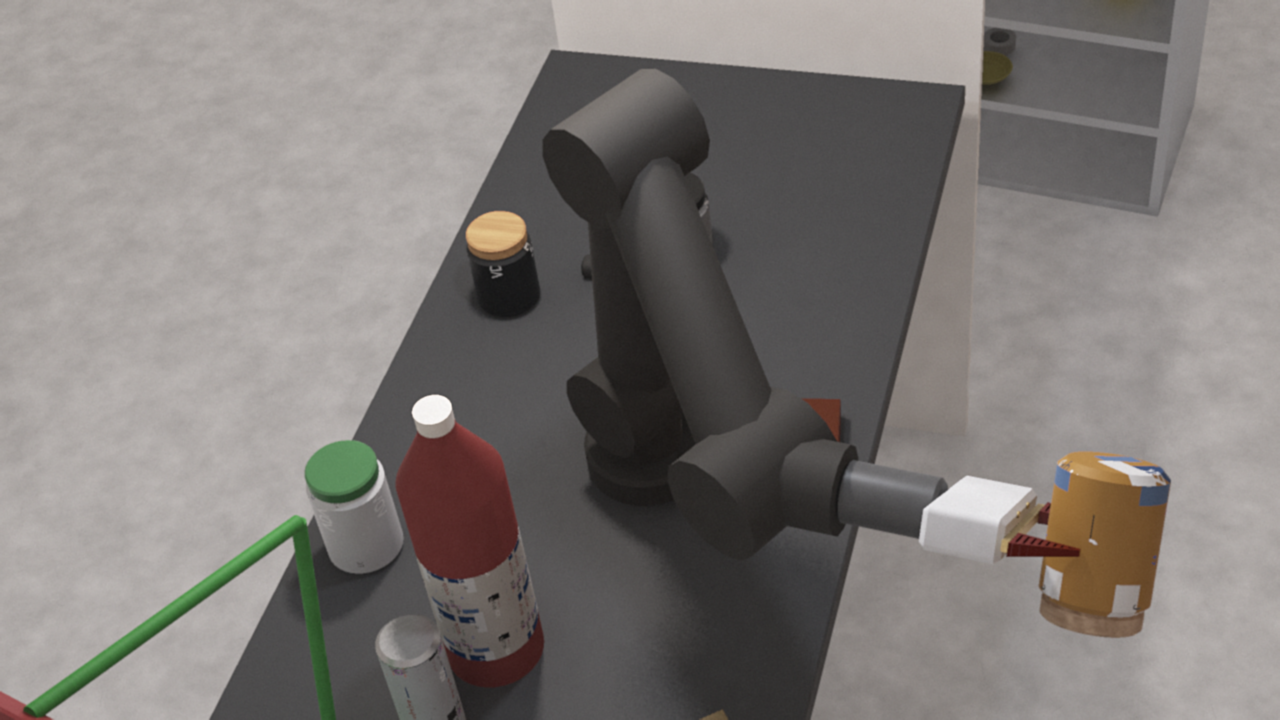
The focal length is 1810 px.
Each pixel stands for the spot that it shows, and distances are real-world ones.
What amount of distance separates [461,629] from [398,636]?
7.5cm

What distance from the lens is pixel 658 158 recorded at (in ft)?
4.639

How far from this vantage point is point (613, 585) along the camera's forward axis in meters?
1.649

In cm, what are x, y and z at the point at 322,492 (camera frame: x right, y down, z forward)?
(-28.2, 11.8, 160.9)

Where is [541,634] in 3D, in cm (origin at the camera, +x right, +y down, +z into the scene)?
(-8.7, 24.2, 159.9)

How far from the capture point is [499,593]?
150.1cm

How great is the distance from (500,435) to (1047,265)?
1.324 meters

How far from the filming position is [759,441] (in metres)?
1.336

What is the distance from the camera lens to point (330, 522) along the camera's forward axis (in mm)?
1632

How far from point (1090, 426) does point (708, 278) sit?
4.468 feet

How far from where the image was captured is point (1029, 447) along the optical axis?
2.586 metres

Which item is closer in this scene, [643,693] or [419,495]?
[419,495]

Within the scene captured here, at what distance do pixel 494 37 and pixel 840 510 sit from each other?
225.6 cm

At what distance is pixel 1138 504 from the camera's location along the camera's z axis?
123.4 centimetres

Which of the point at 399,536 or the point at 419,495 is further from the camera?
the point at 399,536

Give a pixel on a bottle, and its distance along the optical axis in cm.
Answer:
(469,549), 144.9 cm

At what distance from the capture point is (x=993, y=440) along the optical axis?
260.2cm

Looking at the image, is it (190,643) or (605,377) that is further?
(190,643)
